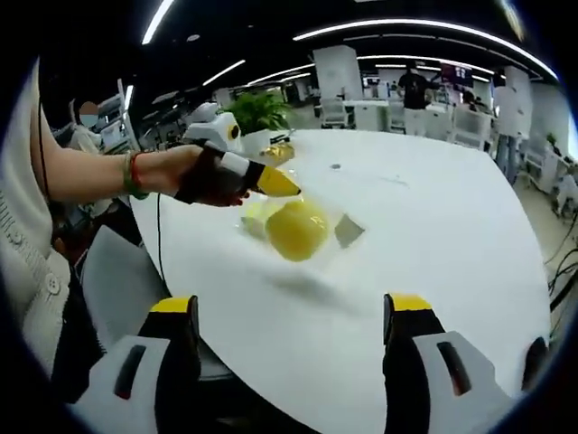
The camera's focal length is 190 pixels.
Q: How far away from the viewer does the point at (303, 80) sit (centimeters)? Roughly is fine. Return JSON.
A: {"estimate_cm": 457}
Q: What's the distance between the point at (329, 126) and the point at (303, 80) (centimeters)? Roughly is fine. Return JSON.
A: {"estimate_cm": 261}
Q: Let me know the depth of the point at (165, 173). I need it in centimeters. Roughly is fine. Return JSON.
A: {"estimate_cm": 21}
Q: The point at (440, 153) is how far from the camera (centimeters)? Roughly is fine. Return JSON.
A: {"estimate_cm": 60}
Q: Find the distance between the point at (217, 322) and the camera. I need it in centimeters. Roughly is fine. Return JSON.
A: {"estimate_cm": 25}
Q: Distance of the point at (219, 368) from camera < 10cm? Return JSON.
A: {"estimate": false}
